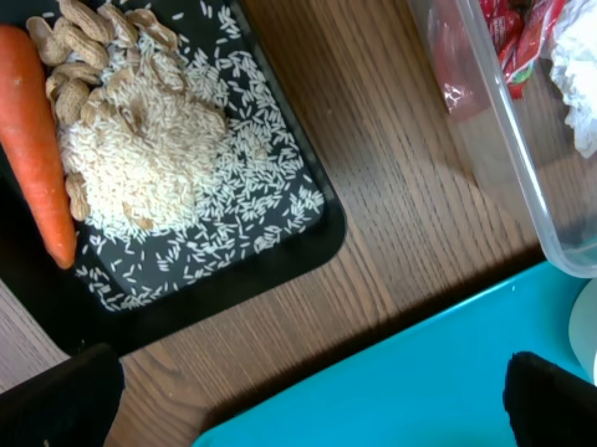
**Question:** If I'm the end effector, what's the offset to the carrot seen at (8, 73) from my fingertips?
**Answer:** 15.2 cm to the left / 5.2 cm up / 14.0 cm forward

